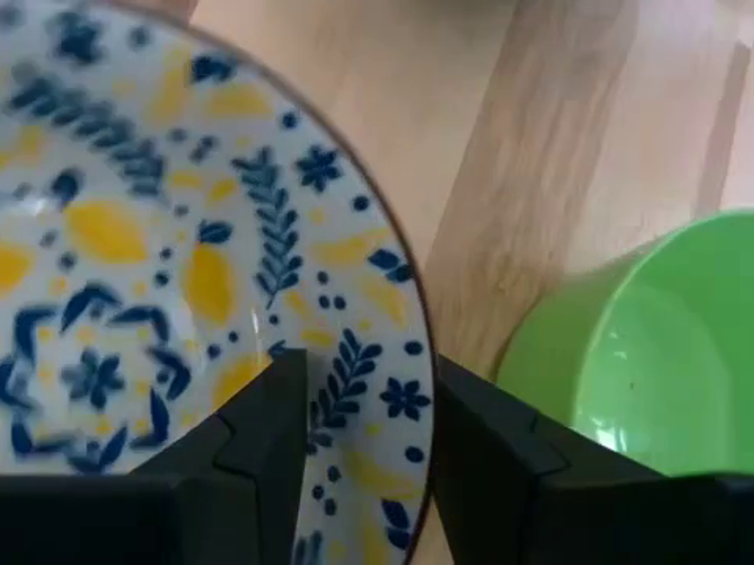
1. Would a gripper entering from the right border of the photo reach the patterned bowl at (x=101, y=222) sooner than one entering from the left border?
no
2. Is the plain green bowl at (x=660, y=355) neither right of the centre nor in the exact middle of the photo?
no
